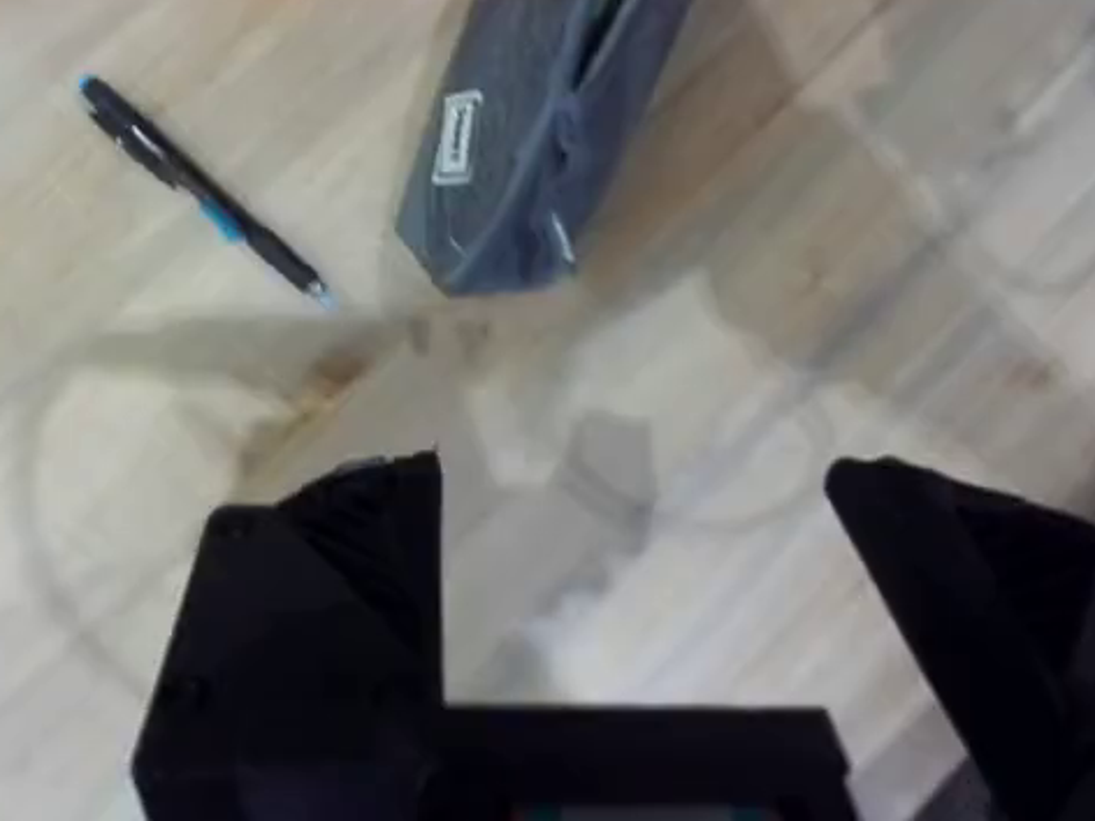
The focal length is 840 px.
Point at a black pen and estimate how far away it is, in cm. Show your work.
Position in the image: (117, 117)
Endpoints: (82, 86), (327, 307)
Size in the image = √((327 − 82)² + (307 − 86)²) = 330 px
True size ≈ 13.7 cm
Depth = focal length × true size / size in the image = 840 × 13.7 / 330 = 34.9 cm
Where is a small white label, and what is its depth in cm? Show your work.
Position in the image: (458, 126)
Endpoints: (451, 184), (463, 92)
Size in the image = √((463 − 451)² + (184 − 92)²) = 93 px
True size ≈ 3.9 cm
Depth = focal length × true size / size in the image = 840 × 3.9 / 93 = 35.2 cm
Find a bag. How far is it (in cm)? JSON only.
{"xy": [560, 52], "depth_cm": 30.3}
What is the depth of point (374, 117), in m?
0.387
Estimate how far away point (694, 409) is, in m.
0.414
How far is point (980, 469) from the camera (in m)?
0.440
